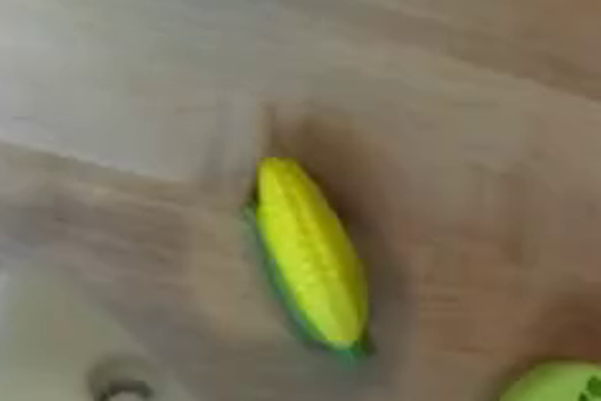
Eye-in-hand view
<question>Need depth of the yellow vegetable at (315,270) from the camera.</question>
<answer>37.6 cm</answer>
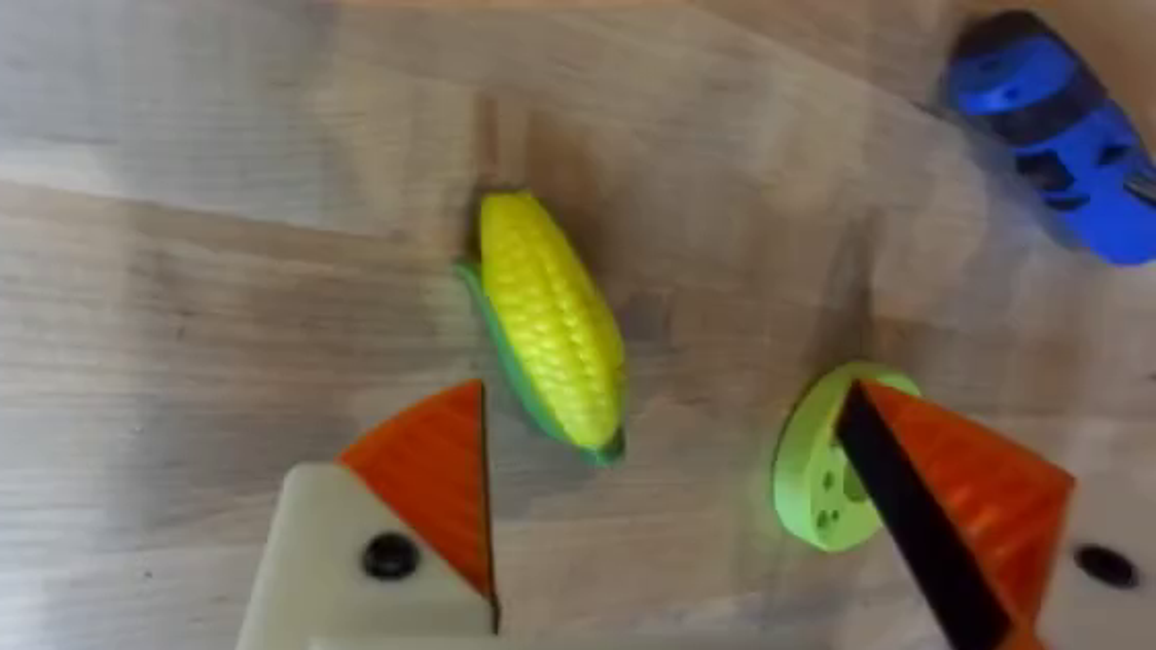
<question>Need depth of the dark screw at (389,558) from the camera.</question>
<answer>11.7 cm</answer>
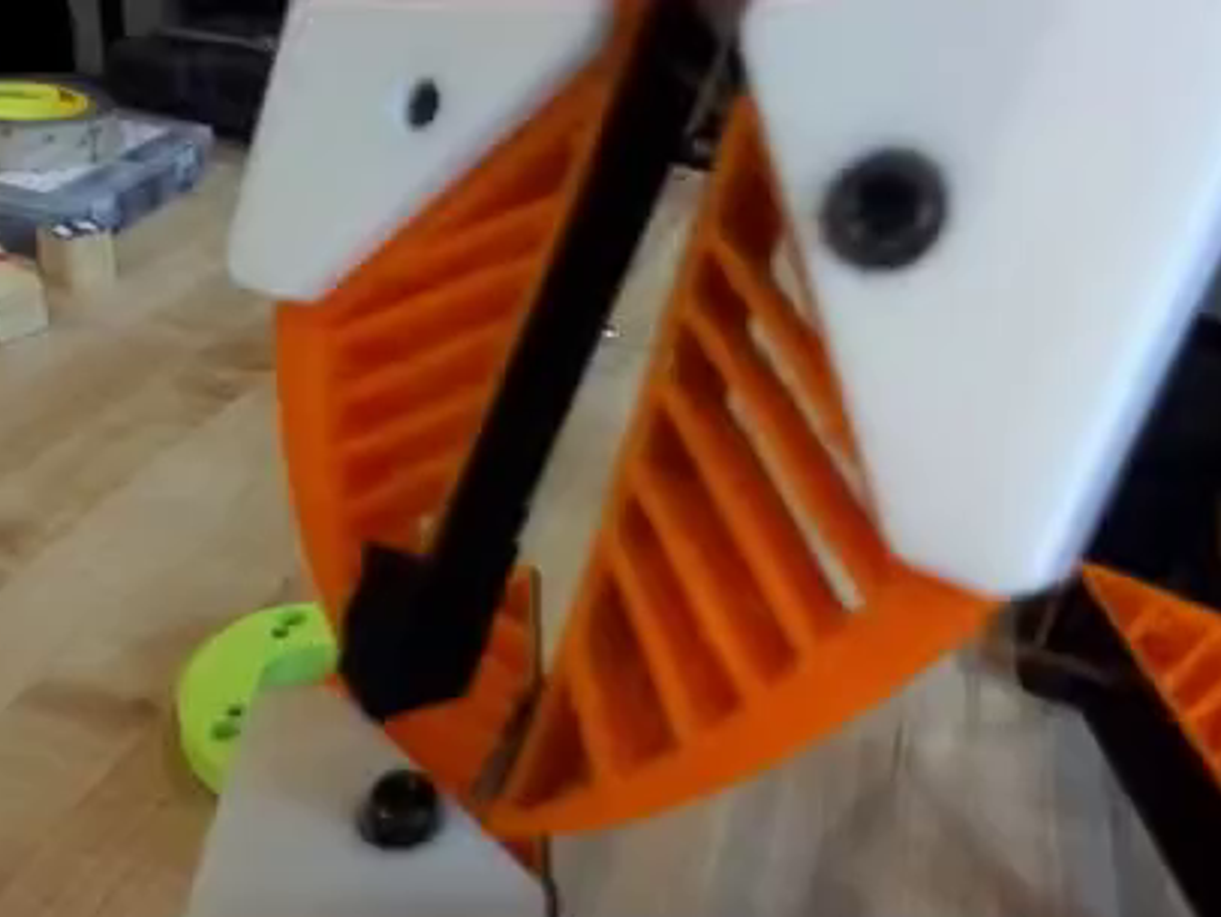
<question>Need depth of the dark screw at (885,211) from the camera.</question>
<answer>10.7 cm</answer>
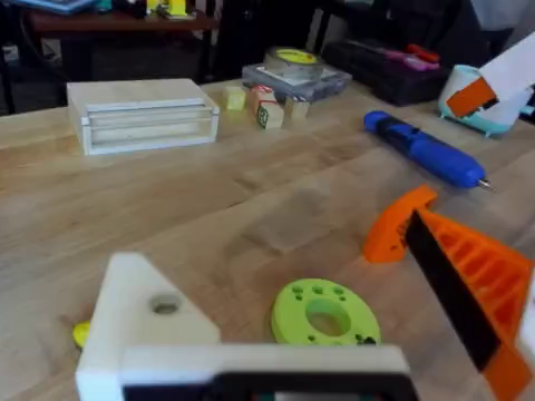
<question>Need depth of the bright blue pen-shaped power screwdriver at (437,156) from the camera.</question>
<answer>57.9 cm</answer>
